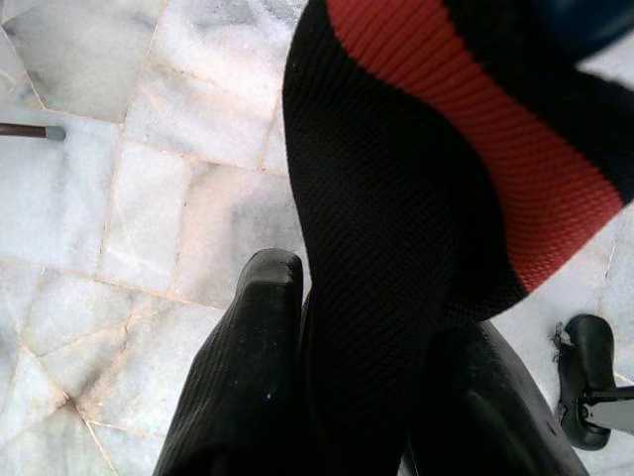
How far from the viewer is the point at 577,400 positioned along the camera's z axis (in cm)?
58.5

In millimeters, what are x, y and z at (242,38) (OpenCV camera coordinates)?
(-141, -363, 723)

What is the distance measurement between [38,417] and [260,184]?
1.844ft

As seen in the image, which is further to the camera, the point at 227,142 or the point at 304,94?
the point at 227,142

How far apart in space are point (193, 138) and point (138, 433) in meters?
0.52

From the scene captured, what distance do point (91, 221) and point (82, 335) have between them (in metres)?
0.21

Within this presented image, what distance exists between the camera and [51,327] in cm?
73.2

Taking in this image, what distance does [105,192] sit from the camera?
740mm

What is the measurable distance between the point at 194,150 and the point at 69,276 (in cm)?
33.2

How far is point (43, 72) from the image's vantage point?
0.77m

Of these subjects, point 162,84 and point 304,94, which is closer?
point 304,94

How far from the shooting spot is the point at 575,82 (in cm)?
4.9

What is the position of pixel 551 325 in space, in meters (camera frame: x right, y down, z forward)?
(0.370, 0.140, 0.635)

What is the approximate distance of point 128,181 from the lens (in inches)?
28.95

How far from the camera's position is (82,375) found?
69.2 cm

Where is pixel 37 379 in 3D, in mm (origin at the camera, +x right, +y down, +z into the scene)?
(-505, 252, 713)

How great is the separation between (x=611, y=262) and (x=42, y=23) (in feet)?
3.66

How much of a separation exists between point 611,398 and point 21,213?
102.7 centimetres

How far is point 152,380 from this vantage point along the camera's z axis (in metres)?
0.67

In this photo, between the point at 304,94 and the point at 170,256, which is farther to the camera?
the point at 170,256

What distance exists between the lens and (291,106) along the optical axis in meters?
0.06
